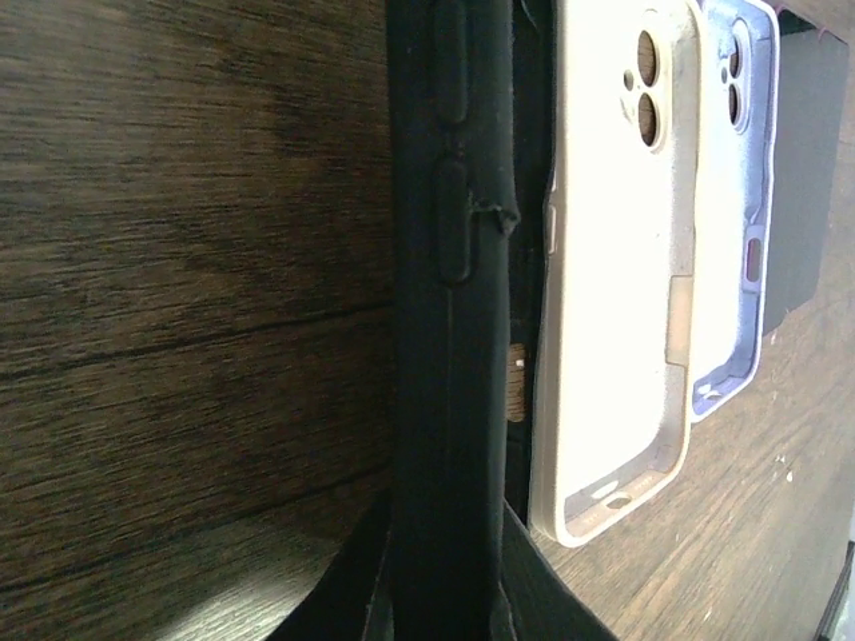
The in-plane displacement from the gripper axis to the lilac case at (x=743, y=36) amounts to 119 mm right and 89 mm up.
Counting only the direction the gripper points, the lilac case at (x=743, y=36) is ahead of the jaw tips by 156 mm.
